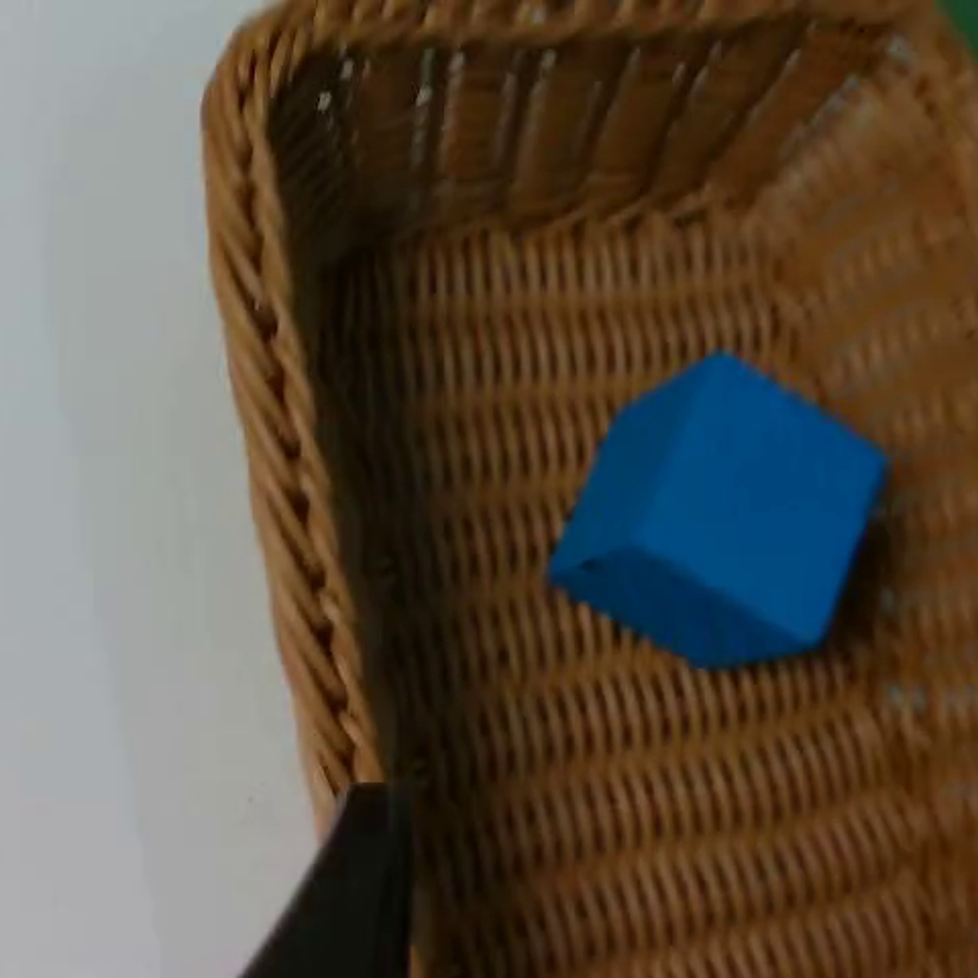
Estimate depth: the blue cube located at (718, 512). 28 cm from the camera.
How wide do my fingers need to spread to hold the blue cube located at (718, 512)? Close to 7 cm.
